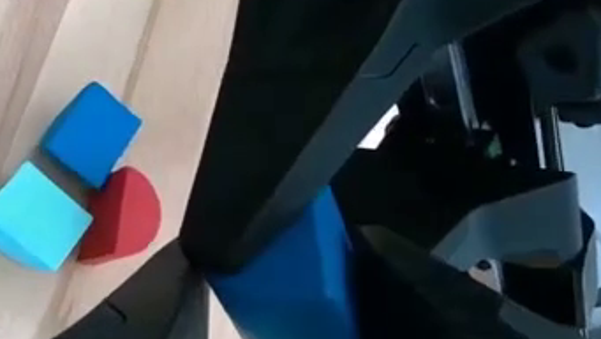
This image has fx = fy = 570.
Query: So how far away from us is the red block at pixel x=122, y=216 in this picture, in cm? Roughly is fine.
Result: 23 cm
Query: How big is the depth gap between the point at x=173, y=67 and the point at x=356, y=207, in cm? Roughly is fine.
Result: 17 cm
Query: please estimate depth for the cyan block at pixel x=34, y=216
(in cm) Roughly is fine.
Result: 21 cm
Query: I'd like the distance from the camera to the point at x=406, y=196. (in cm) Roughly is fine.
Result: 14 cm
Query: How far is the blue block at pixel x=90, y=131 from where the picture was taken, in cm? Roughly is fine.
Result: 24 cm
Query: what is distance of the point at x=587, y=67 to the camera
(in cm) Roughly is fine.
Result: 14 cm
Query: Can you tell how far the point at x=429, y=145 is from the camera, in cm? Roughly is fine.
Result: 16 cm
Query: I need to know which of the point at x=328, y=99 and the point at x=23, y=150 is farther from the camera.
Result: the point at x=23, y=150
